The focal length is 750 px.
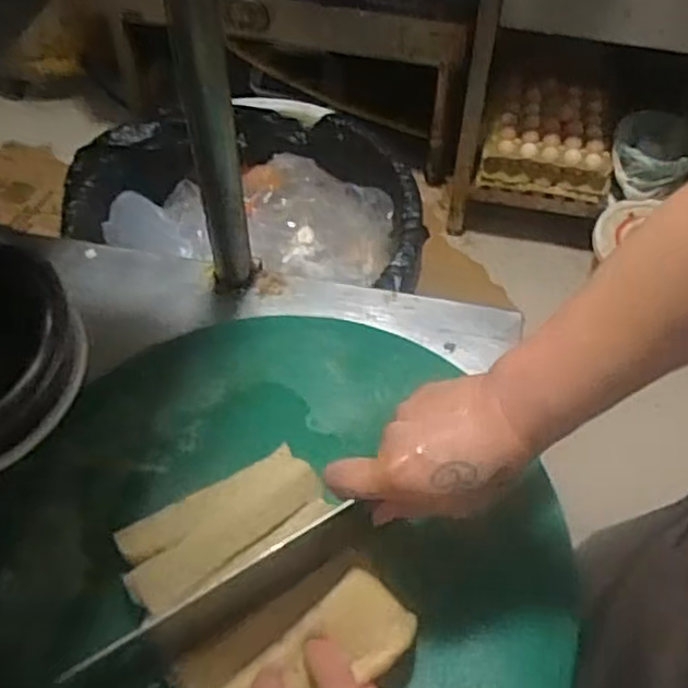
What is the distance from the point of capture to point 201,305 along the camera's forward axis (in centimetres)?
74.3

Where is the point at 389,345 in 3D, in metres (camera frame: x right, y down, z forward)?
(0.040, 0.001, 0.651)

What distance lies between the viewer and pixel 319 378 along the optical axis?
25.01 inches

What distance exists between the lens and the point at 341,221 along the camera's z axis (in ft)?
3.952

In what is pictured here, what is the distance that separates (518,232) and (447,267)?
0.317 meters

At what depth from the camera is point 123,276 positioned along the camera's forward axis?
0.768 m

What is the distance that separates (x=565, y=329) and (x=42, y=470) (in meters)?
0.413

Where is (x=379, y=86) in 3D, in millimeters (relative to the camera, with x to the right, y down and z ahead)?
(95, -696, 1961)

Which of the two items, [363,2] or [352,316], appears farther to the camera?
[363,2]

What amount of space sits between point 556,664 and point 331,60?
1678 millimetres

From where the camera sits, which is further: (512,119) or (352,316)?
(512,119)

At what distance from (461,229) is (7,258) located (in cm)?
150.1

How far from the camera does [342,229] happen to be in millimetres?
1199

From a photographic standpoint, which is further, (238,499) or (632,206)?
(632,206)

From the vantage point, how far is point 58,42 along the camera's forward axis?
7.186 feet

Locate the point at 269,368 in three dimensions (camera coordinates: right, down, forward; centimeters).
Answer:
(-6.2, 1.9, 63.7)

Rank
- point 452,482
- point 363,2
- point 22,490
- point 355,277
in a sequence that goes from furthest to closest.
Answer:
point 363,2 → point 355,277 → point 22,490 → point 452,482

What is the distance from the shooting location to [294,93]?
2.036 m

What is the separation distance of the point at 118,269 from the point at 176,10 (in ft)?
1.011

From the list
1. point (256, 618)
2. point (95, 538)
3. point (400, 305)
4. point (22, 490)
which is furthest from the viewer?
point (400, 305)

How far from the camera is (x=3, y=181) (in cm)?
220.5

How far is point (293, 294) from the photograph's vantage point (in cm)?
75.5

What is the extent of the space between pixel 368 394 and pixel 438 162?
1.654 m
